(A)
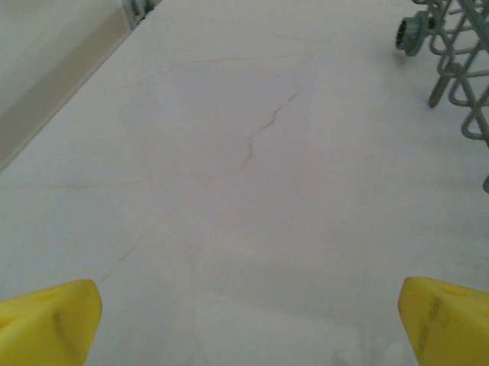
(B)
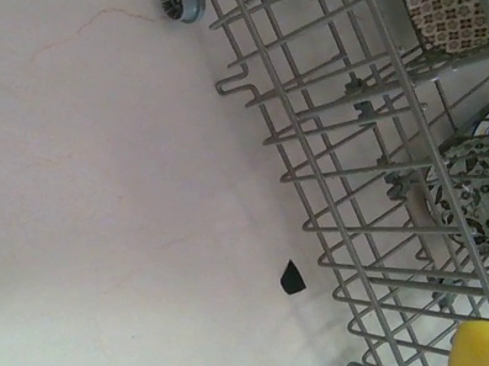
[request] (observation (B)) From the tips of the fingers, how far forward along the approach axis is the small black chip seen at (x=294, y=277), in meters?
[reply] Measured along the approach axis, the fingertips are short of the small black chip seen at (x=294, y=277) by 0.240 m.
